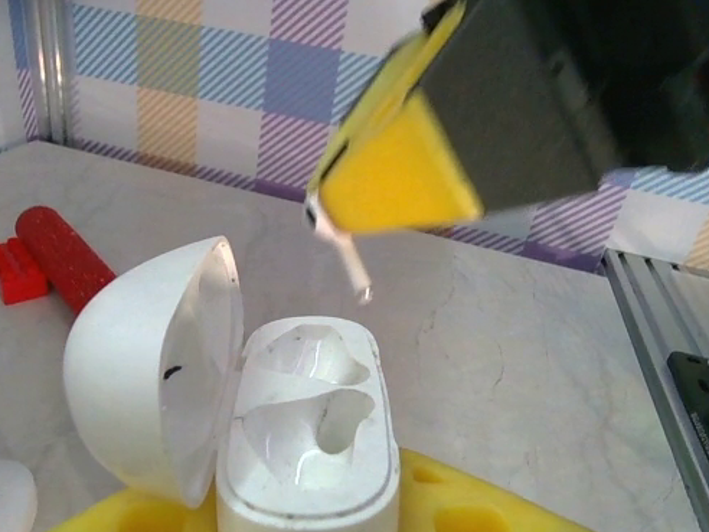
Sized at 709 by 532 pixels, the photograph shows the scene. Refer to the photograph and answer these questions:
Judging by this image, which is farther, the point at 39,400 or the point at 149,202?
the point at 149,202

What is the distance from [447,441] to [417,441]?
2.0cm

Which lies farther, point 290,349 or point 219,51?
point 219,51

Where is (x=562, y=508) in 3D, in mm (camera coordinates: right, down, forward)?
(121, 141, 336)

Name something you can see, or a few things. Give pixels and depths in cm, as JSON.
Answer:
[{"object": "open white case", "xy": [303, 459], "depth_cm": 6.1}]

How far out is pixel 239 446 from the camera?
2.36 inches

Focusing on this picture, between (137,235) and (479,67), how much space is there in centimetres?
45.8

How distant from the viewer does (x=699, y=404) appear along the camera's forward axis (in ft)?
1.44

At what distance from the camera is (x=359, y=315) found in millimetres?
477

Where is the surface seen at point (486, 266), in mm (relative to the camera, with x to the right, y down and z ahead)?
(136, 0, 601)

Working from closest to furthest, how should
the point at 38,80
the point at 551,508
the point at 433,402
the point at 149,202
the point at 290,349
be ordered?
the point at 290,349
the point at 551,508
the point at 433,402
the point at 149,202
the point at 38,80

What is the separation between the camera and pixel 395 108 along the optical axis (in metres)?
0.14

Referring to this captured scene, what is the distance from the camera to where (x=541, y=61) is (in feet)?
0.46

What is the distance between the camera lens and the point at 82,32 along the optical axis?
702 mm

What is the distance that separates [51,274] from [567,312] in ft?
1.47

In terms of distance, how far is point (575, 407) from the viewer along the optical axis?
422 millimetres

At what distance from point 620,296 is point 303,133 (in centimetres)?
40.4

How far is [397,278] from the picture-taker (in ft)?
1.78
